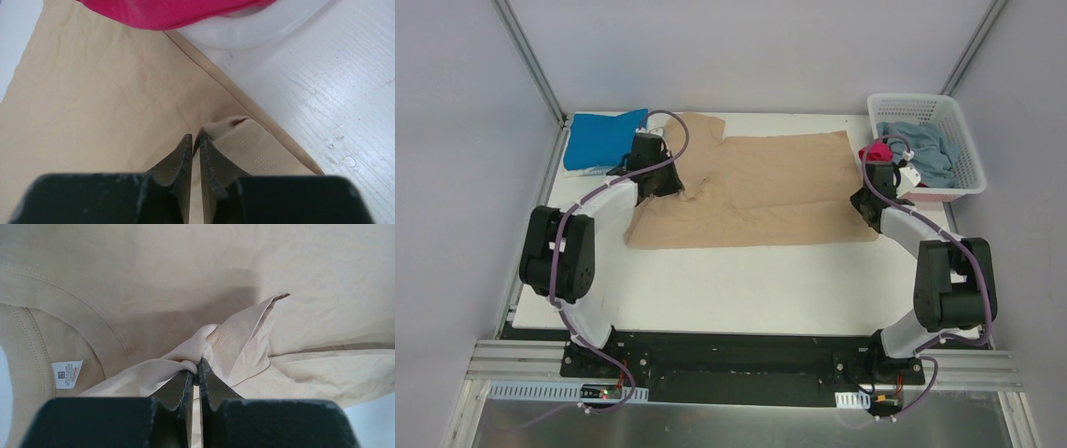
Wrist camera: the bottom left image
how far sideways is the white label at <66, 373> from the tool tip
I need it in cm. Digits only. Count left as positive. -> 11.7
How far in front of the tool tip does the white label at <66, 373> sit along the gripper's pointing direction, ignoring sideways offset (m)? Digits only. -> 0.011
